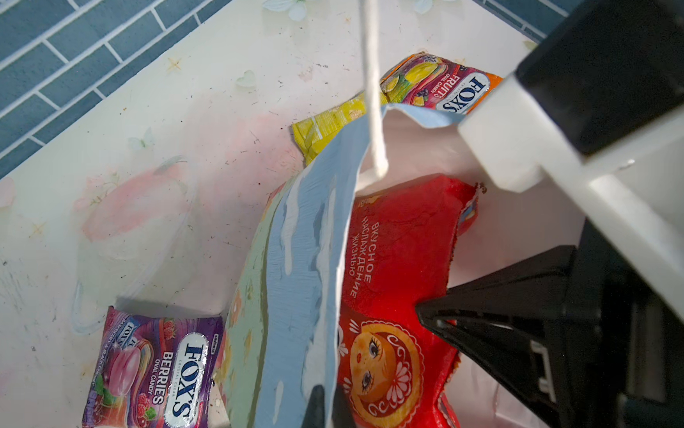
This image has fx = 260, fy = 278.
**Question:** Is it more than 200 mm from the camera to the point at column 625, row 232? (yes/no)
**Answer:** no

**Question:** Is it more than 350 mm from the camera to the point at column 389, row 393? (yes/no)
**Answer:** no

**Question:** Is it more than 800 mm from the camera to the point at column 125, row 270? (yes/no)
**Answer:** no

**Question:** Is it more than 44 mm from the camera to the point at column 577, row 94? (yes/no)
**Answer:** yes

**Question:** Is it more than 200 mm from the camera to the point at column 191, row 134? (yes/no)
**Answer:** yes

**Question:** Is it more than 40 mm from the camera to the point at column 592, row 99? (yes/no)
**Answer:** yes

